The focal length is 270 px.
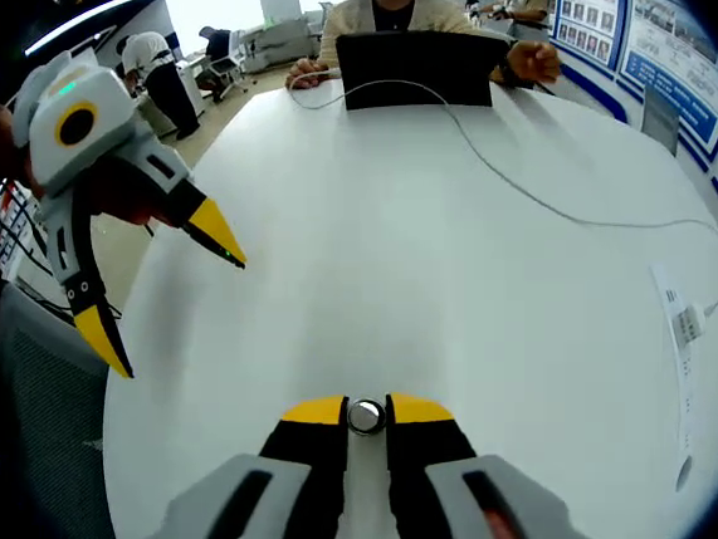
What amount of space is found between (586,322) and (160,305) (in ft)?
1.184

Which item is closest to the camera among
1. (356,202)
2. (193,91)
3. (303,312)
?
(303,312)

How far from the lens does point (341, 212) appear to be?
0.221 m

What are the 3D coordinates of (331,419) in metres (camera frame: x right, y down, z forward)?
(-0.010, 0.051, 0.080)

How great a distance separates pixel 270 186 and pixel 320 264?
119 mm

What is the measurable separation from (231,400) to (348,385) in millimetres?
82

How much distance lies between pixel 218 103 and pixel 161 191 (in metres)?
3.772

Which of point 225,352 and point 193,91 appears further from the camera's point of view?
point 193,91

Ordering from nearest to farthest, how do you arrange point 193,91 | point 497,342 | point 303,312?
point 497,342, point 303,312, point 193,91

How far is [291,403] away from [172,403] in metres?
0.103

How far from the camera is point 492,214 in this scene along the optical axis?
204 mm

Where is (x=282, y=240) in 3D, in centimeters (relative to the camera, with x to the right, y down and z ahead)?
(-6.4, -2.4, 21.3)

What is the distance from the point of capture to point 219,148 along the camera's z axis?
0.328 m

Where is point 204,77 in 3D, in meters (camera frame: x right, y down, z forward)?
(-2.077, -2.539, 2.349)

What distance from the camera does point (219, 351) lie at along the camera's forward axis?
167 millimetres

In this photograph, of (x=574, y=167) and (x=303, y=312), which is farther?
(x=574, y=167)

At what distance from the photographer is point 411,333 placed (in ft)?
0.528

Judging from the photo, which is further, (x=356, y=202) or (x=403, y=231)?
(x=356, y=202)

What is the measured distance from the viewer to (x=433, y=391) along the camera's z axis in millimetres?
140

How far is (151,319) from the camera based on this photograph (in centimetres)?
18.7

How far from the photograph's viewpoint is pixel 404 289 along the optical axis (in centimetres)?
17.8

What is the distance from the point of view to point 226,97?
2.733 metres
